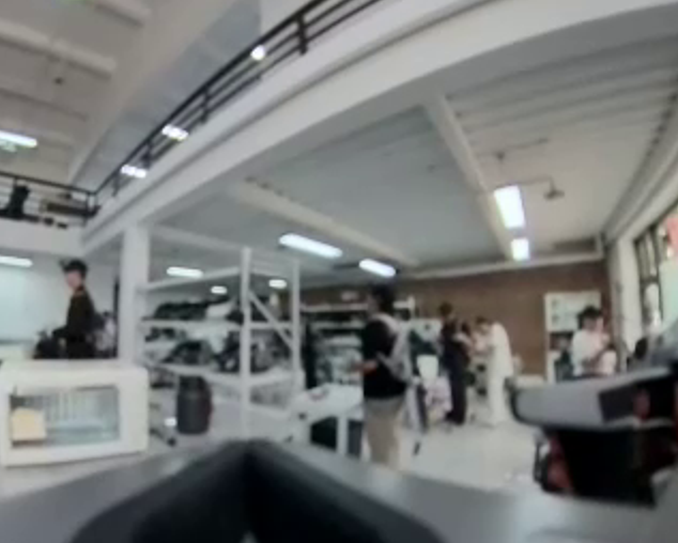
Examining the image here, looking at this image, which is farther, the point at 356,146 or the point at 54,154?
the point at 54,154

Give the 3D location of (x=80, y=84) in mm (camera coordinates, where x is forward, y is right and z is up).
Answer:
(4572, -4893, 3957)

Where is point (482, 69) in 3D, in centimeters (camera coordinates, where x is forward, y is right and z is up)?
(154.4, 78.3, 101.8)

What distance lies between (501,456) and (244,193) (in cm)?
386.0

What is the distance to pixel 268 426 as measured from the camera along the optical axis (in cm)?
119.9

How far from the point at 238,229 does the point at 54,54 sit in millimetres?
4781

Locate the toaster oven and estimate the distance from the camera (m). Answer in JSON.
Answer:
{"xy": [71, 413], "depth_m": 0.765}

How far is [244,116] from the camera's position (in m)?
2.142

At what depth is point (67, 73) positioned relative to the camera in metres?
4.197

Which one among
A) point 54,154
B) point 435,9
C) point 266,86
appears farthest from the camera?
point 54,154

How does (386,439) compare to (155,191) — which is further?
(155,191)

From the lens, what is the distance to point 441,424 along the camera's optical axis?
14.605 feet

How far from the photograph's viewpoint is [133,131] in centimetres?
542.3

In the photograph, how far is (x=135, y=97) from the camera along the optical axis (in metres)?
4.171

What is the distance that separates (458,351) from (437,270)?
285.8cm

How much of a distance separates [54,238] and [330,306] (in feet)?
17.984

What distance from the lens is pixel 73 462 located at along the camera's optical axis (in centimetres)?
59.0

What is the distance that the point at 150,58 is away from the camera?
12.760 feet
